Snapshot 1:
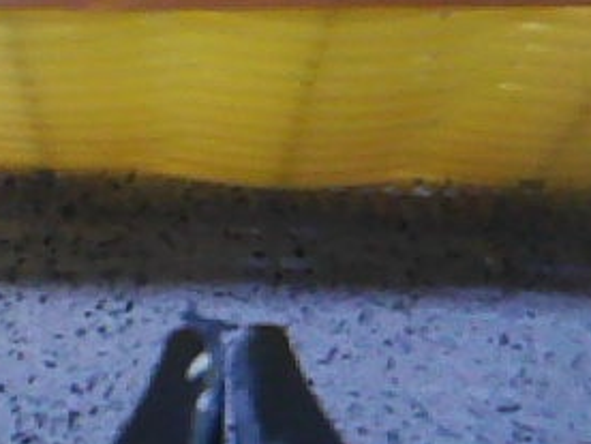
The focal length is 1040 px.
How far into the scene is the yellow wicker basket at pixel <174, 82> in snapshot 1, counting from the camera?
The z-distance from the camera to the yellow wicker basket at pixel <174, 82> in snapshot 1 is 15.9 cm.

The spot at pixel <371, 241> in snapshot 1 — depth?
Looking through the camera, the spot at pixel <371, 241> in snapshot 1 is about 20.3 cm away.

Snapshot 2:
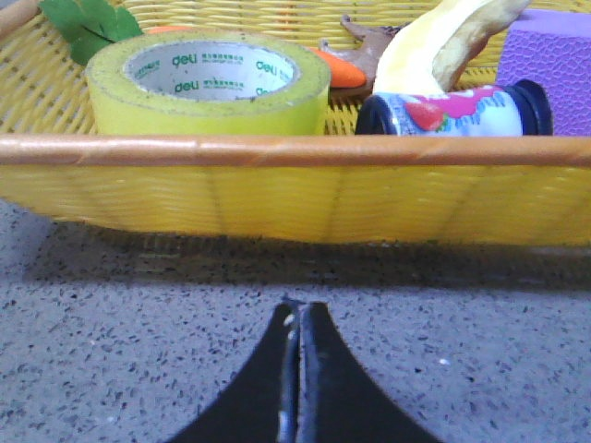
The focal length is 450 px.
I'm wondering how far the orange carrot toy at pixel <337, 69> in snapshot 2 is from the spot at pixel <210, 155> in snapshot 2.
distance from the spot at pixel <210, 155> in snapshot 2 to the orange carrot toy at pixel <337, 69> in snapshot 2 is roughly 19.0 cm

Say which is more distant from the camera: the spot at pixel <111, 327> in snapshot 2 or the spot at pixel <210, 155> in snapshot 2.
Out of the spot at pixel <111, 327> in snapshot 2 and the spot at pixel <210, 155> in snapshot 2, the one further from the camera is the spot at pixel <111, 327> in snapshot 2.

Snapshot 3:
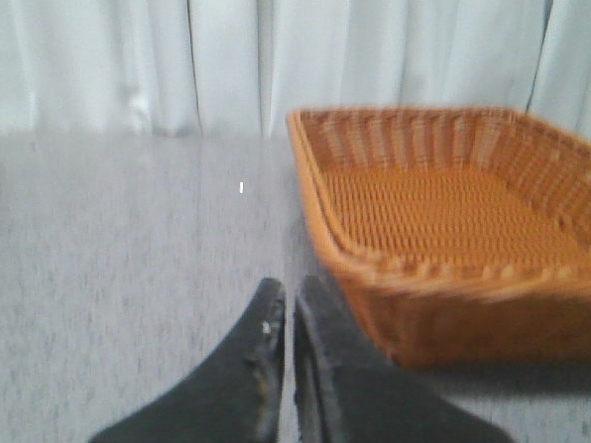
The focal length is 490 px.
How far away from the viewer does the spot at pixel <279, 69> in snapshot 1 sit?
In camera coordinates, the spot at pixel <279, 69> in snapshot 1 has a depth of 15.6 cm.

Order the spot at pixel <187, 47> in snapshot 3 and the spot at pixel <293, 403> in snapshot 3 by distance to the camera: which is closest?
The nearer to the camera, of the spot at pixel <187, 47> in snapshot 3 and the spot at pixel <293, 403> in snapshot 3, is the spot at pixel <293, 403> in snapshot 3.

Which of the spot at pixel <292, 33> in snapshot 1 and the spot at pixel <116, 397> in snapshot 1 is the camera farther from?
For the spot at pixel <292, 33> in snapshot 1 versus the spot at pixel <116, 397> in snapshot 1, the deeper object is the spot at pixel <116, 397> in snapshot 1.

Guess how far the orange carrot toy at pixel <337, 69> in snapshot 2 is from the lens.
The orange carrot toy at pixel <337, 69> in snapshot 2 has a depth from the camera of 30.2 cm.

